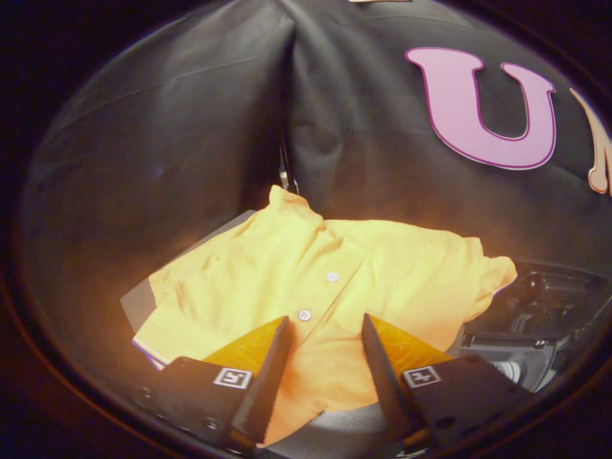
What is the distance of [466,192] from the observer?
353mm

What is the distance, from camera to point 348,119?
402 millimetres

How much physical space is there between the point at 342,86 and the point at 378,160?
0.22 m

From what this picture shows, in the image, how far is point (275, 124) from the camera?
15.94 inches

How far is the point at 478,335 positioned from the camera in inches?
9.54

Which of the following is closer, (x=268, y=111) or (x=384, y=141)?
(x=268, y=111)

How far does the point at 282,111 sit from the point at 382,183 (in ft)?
1.03

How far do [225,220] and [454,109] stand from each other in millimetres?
528

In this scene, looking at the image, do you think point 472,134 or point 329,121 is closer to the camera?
point 472,134

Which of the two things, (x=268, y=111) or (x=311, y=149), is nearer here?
(x=268, y=111)

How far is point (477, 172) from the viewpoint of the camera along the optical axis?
0.31 metres

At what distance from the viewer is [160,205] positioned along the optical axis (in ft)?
1.00

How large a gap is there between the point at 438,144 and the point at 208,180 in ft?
1.52

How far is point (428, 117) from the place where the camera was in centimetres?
31.2

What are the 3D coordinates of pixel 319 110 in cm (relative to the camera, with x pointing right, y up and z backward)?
(1.9, 30.7, -39.9)

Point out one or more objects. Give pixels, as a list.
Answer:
- table (132, 204)

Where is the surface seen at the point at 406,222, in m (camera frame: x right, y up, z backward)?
(0.265, 0.023, -0.509)

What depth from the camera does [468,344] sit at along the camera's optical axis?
245 mm
